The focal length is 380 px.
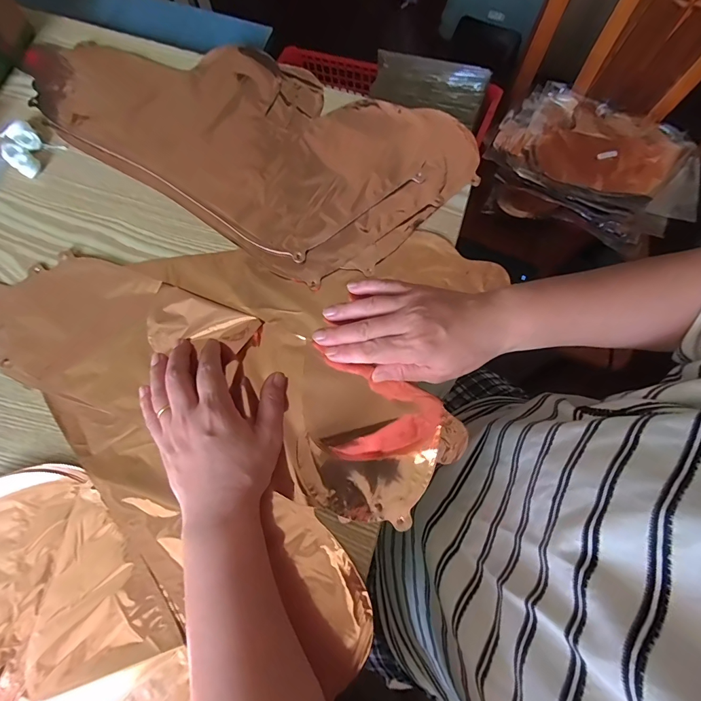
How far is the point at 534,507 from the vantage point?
26.7 cm

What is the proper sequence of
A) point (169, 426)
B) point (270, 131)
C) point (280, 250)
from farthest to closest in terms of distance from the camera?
point (270, 131)
point (280, 250)
point (169, 426)

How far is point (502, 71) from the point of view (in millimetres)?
1645

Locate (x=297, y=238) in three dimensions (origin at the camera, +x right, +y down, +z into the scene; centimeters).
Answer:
(-5.2, -11.0, 37.8)

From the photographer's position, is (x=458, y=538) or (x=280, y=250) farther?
(x=280, y=250)

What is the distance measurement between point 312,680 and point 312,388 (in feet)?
0.662

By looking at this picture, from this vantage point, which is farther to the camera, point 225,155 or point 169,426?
point 225,155

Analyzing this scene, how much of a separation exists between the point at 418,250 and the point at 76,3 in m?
0.524

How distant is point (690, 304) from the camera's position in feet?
0.948

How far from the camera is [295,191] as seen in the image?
40.0cm

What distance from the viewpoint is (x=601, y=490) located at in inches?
8.84

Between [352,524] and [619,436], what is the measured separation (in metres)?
0.201

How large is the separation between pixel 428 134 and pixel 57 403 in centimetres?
44.9

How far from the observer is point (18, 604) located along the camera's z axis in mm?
291

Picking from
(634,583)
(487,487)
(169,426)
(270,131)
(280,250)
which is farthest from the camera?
(270,131)

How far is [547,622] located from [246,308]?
316mm

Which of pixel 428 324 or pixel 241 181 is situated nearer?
pixel 428 324

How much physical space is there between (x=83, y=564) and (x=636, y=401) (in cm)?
43.3

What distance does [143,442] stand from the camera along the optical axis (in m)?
0.327

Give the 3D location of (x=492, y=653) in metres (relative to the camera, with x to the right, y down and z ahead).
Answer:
(0.087, 0.184, 0.234)

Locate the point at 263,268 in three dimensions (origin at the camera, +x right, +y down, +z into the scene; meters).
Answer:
(-0.084, -0.079, 0.371)

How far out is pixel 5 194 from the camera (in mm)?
392

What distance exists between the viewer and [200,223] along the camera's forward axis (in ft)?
1.262
